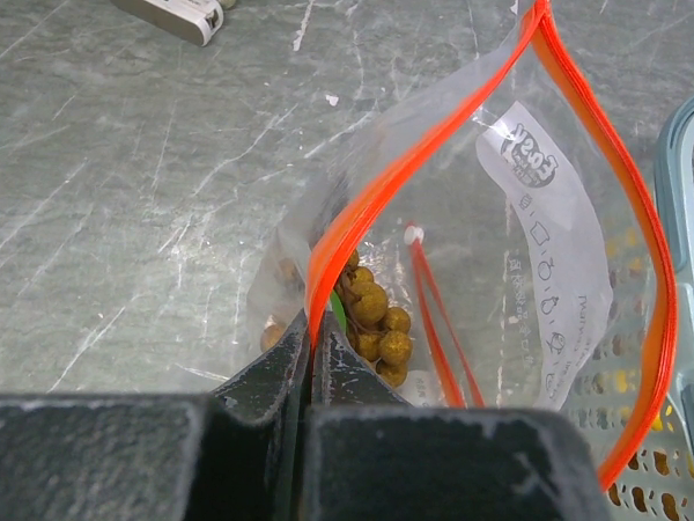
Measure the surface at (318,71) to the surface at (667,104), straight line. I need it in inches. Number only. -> 15.1
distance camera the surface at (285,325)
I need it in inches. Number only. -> 13.9
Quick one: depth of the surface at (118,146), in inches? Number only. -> 15.0
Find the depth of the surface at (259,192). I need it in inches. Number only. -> 15.3
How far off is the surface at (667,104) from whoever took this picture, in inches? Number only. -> 19.7
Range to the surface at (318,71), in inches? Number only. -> 17.3
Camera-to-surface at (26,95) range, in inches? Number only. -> 15.1
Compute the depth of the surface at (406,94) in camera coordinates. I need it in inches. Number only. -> 17.6
